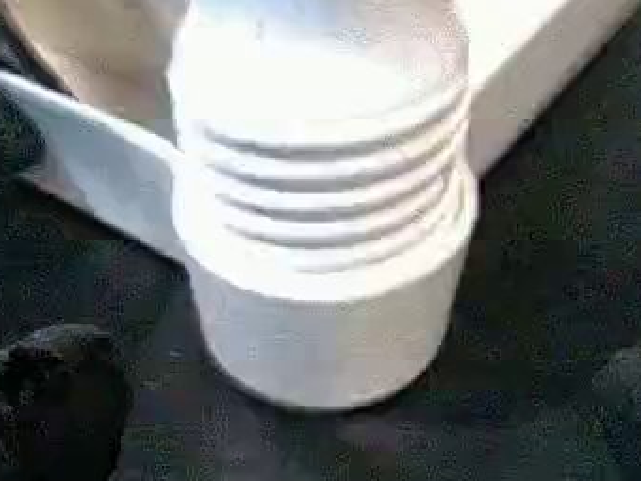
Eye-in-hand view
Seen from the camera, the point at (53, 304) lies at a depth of 0.18 meters.
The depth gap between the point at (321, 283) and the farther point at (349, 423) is 0.02 meters.
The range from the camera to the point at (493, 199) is 0.21 meters.
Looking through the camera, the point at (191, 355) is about 0.17 meters away.
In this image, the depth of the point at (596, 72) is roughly 0.26 meters.
